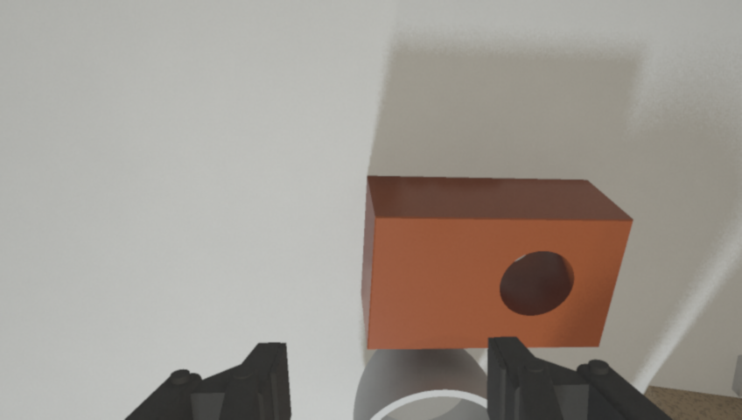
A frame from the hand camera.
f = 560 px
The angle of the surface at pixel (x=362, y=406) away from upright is 2 deg.
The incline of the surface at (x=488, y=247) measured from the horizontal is 0 deg.
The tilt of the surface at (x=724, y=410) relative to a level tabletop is 90 deg.
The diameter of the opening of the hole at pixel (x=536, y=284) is 3 cm.
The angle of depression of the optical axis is 65 deg.
